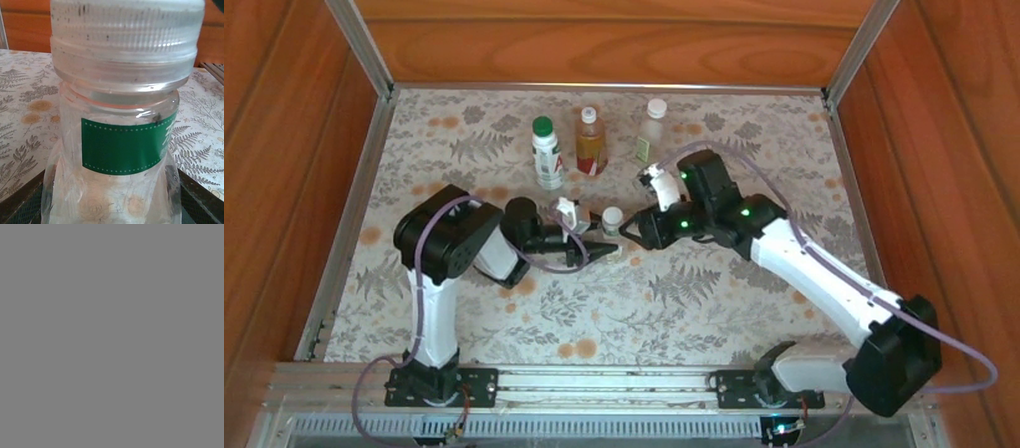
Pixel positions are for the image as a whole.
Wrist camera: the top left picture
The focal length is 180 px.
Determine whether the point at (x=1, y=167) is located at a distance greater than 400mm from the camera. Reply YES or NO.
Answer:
NO.
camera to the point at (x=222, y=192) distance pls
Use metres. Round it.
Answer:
0.19m.
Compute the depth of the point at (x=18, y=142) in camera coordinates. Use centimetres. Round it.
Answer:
23cm.
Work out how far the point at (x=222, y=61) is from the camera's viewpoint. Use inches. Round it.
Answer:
25in.
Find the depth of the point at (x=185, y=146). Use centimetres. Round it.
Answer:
25cm.
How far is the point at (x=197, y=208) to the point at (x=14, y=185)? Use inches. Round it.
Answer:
7in.
